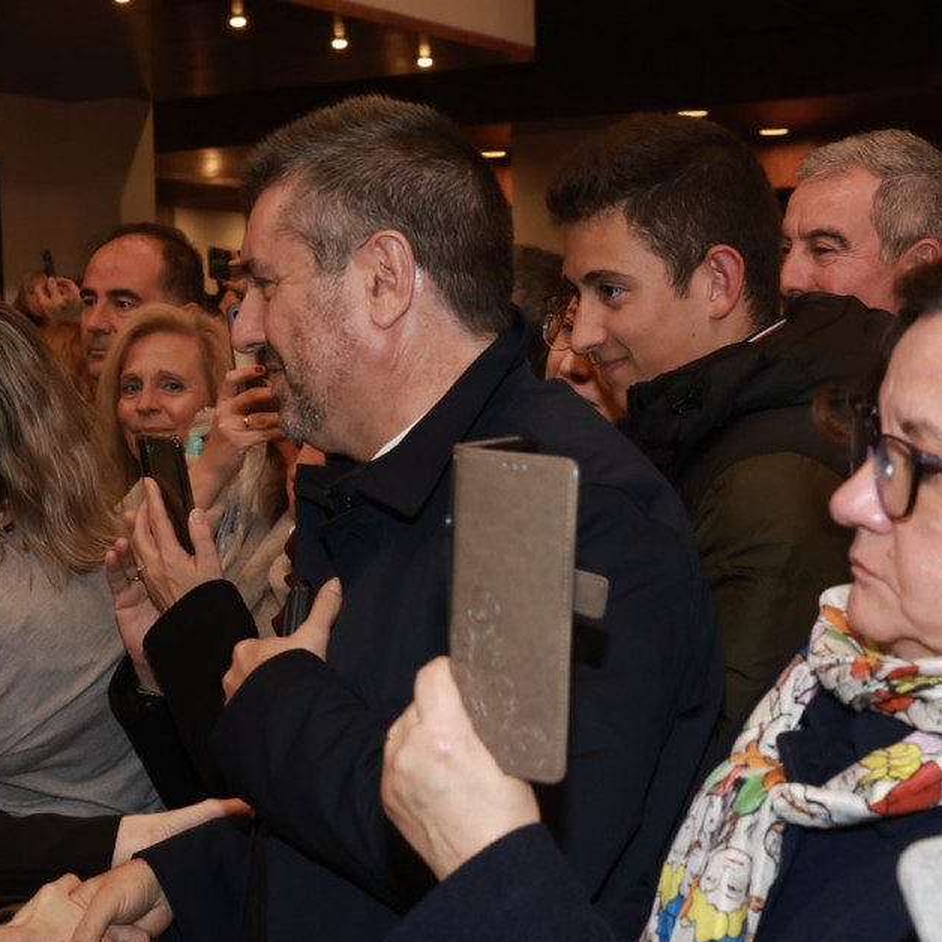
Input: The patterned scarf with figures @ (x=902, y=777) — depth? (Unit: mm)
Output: Roughly 1579 mm.
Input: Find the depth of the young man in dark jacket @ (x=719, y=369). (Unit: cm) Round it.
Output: About 252 cm from the camera.
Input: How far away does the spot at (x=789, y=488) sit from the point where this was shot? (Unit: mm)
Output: It's about 2394 mm away.
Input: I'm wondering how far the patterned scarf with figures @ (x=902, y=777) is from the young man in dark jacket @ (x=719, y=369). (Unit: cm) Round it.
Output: Straight line: 101 cm.
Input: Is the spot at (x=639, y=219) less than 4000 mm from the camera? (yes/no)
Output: yes
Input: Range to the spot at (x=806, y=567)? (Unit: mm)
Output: Looks like 2372 mm.
